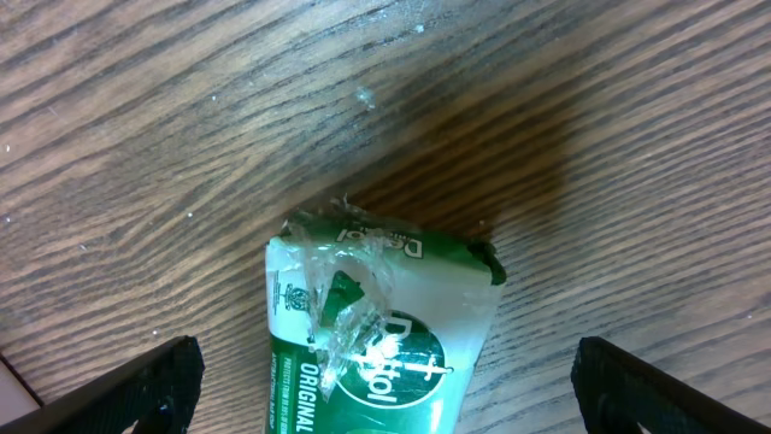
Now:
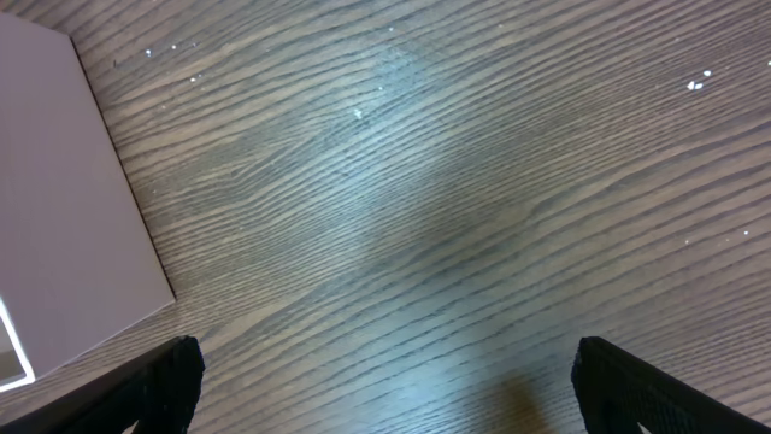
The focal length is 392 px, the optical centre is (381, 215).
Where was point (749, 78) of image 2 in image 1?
out of view
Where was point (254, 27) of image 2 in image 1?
out of view
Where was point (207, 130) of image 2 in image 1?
[36, 150]
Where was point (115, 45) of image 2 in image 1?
out of view
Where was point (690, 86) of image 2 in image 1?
out of view
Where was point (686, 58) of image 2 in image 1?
out of view
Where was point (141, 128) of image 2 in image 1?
out of view
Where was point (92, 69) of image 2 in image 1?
out of view
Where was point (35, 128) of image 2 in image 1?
out of view
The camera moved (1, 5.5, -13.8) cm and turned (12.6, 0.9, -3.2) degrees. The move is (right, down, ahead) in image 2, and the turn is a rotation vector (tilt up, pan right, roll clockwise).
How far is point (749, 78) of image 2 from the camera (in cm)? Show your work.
Same point in image 1: out of view, so can't triangulate
Depth ≈ 21.9 cm
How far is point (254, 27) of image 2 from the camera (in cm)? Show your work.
Same point in image 1: out of view, so can't triangulate
Depth ≈ 24.0 cm
